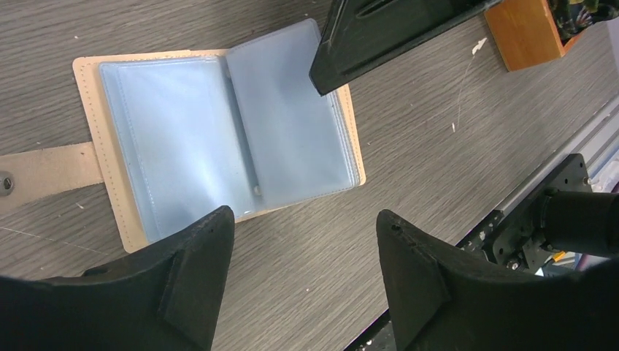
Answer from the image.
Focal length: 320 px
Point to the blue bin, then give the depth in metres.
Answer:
I can't answer that: there isn't a blue bin in the photo.
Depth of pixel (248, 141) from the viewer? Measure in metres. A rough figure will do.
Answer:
About 0.19m.
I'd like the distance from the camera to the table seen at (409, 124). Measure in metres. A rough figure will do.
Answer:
It's 0.26m away.
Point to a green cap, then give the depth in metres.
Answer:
I don't see the green cap anywhere in the frame.
